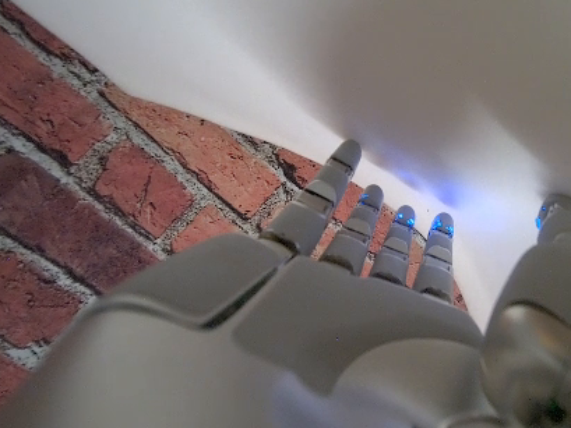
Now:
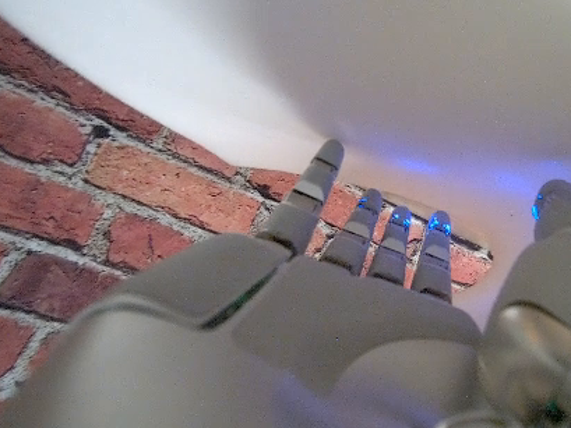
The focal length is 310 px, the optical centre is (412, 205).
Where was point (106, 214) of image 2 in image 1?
[111, 137]
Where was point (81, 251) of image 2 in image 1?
[68, 169]
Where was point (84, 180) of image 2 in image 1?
[100, 92]
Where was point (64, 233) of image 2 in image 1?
[57, 143]
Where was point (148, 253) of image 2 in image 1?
[140, 196]
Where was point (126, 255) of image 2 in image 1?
[115, 190]
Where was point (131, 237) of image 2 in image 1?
[128, 173]
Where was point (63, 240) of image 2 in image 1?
[53, 150]
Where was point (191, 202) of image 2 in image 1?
[207, 157]
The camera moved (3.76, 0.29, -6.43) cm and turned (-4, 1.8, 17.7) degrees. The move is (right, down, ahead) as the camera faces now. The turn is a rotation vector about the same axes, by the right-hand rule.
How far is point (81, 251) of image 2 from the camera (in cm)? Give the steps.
In image 1: (68, 169)
Lens distortion: small
Corrected for the turn = (68, 169) rotated by (4, -1.8, -17.7) degrees = (48, 258)
Shift in x = 48 − 81 = -33 px
Pixels from centre = 48 − 412 = -364 px
Depth = (focal length × move right − pixels from centre × move ahead) / shift = (310 × 3.76 − (-364) × (-6.43)) / (-33) = (1165.6 − 2340.52) / (-33) = -1174.92 / (-33) = 35.6 cm
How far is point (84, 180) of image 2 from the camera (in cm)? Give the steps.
In image 1: (100, 92)
Lens distortion: small, but non-square pixels can throw off triangulation
Estimated depth ≈ 36.5 cm
